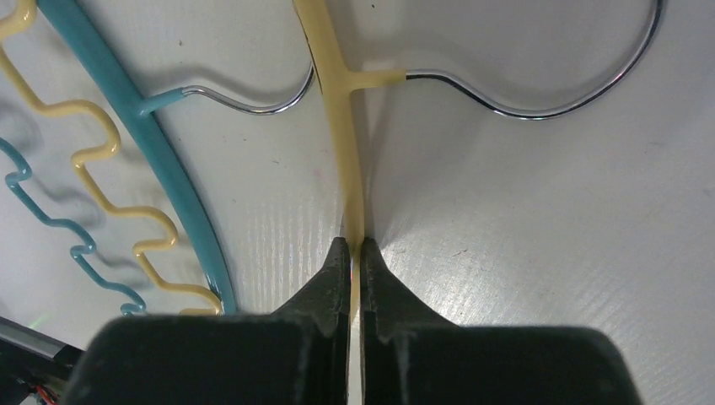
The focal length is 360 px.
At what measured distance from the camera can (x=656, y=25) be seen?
3.35 inches

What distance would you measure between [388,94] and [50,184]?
0.619 ft

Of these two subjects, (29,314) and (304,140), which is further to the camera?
(29,314)

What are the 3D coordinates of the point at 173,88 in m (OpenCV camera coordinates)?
(-0.069, -0.042, 0.134)

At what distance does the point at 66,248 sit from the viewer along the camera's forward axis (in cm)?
22.2

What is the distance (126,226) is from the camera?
19.0cm

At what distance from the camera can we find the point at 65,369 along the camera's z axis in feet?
1.139

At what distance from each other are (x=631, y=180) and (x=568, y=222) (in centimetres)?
2.1

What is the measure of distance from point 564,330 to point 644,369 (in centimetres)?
15.9

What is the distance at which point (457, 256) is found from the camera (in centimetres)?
14.0

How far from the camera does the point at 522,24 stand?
9.2 cm

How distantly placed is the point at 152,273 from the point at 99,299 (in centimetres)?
8.1

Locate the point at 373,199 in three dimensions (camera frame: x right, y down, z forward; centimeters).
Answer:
(0.5, -0.1, 13.6)

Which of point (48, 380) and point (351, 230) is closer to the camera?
point (351, 230)

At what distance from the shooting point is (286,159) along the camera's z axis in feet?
0.451

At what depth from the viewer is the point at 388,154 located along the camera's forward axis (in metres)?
0.124
